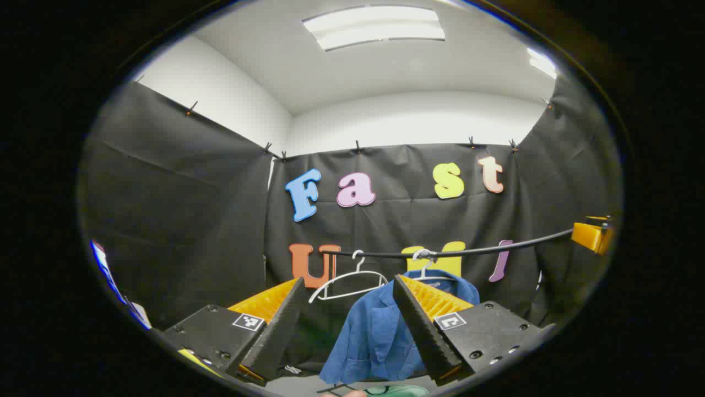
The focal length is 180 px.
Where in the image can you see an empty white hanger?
(347,282)

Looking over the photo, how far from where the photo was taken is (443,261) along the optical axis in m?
0.74

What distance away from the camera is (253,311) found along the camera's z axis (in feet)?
0.26

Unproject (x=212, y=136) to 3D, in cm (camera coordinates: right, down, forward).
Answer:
(-78.3, -42.3, 68.9)

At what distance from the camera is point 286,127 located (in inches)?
82.41

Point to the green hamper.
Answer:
(399, 390)

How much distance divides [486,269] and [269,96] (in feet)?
9.55

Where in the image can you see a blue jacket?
(379,336)

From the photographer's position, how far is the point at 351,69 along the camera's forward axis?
147.7 centimetres

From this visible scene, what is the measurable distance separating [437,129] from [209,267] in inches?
81.69

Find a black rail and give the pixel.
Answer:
(485, 250)

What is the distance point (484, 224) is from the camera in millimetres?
727

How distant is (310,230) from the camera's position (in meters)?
0.91

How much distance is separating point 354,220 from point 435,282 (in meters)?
0.55

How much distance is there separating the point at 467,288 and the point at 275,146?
7.330ft

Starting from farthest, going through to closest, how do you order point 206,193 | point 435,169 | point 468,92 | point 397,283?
point 468,92, point 435,169, point 206,193, point 397,283

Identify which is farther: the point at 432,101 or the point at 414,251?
the point at 432,101

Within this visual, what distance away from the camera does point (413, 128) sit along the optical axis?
1.54m

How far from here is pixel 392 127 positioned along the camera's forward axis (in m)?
1.61

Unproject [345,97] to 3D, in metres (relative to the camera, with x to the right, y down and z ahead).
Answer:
(-0.090, -1.587, 1.950)

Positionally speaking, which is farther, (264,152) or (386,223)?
(264,152)
